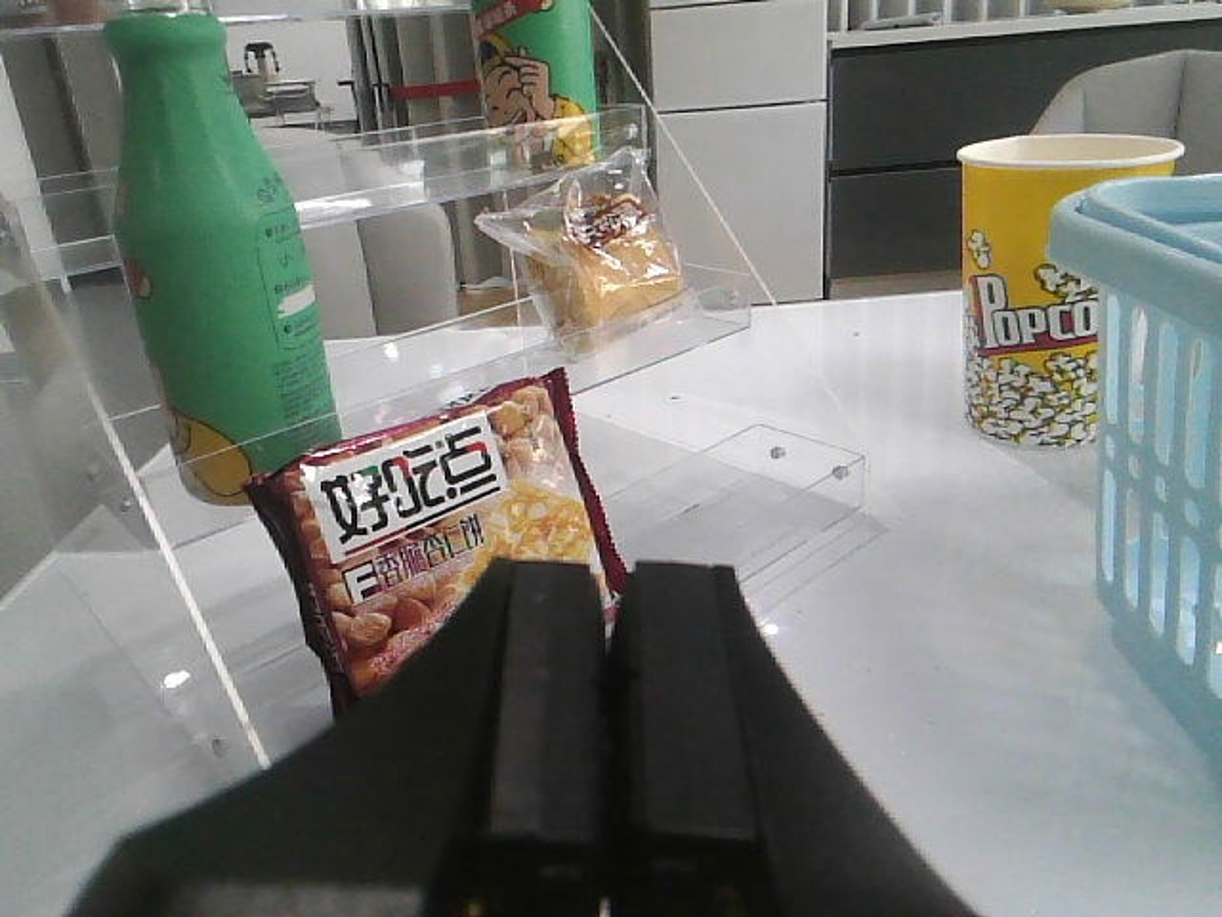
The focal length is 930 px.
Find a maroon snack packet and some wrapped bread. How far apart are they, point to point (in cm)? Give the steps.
Maroon snack packet: pixel (451, 526), depth ≈ 37.1 cm
Wrapped bread: pixel (596, 260), depth ≈ 48.7 cm
Gap in the image plane ≈ 13.6 cm
Depth gap = 48.7 - 37.1 = 11.6 cm
Total distance = √(gap in the image plane² + depth gap²) = √(13.6² + 11.6²) = 17.9 cm
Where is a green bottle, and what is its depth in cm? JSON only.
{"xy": [209, 268], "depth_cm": 34.1}
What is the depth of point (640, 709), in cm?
8.4
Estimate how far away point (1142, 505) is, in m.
0.365
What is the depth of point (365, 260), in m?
1.607
